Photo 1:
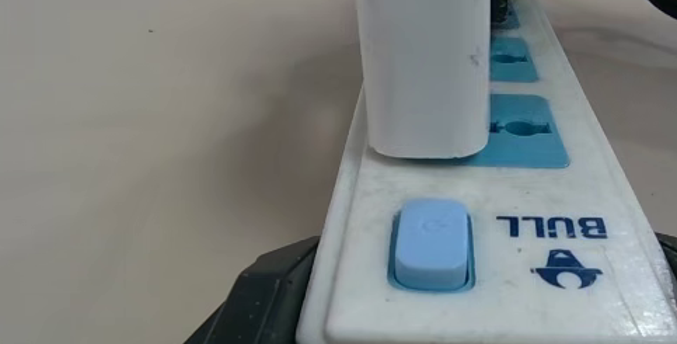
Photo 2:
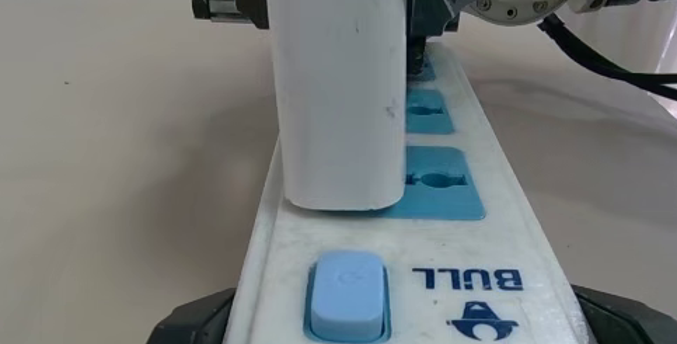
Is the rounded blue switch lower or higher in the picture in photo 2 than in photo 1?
lower
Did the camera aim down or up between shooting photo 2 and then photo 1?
down
